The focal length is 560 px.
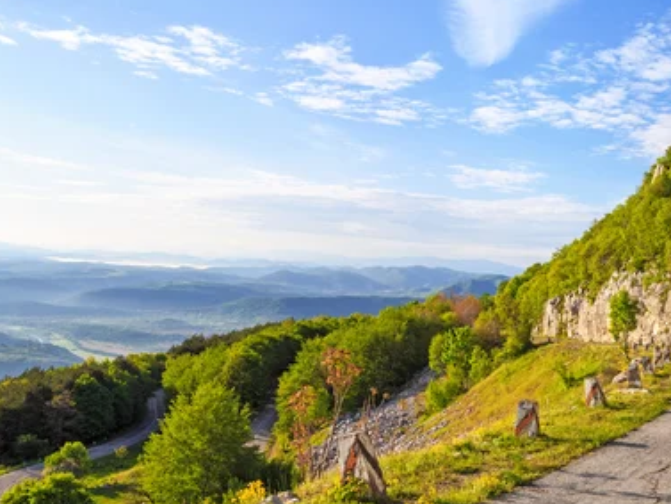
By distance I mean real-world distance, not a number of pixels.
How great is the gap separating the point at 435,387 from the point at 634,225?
120 feet

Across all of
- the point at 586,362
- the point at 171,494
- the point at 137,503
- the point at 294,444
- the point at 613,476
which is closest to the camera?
the point at 613,476

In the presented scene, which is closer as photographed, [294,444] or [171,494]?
[294,444]

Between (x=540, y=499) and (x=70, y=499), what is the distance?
42898mm

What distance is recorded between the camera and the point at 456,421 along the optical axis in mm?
55155

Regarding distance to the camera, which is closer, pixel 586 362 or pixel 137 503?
pixel 586 362

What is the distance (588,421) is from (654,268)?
53347mm

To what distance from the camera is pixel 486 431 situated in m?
20.9

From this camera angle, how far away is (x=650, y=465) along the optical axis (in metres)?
15.2

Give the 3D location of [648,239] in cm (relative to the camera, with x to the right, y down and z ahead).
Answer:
(4087, -160, 6885)

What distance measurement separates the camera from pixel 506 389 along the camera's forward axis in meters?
58.3

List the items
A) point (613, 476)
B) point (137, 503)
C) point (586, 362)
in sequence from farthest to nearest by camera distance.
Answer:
point (137, 503) > point (586, 362) > point (613, 476)

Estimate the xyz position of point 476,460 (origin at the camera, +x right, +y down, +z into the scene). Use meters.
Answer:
(4.32, 6.36, 16.55)

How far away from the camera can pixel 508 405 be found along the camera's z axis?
49.4m

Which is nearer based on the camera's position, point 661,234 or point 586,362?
point 586,362

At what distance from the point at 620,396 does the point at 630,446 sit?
10.6 m

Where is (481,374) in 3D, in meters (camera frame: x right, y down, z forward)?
(20.04, 16.77, 73.99)

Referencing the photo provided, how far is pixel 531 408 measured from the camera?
19.1 metres

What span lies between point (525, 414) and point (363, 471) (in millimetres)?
8528

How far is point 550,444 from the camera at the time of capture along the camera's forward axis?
59.5 feet

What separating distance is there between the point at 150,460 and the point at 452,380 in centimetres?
4263

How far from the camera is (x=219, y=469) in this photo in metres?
41.8

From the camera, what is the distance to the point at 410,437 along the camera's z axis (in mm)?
58332
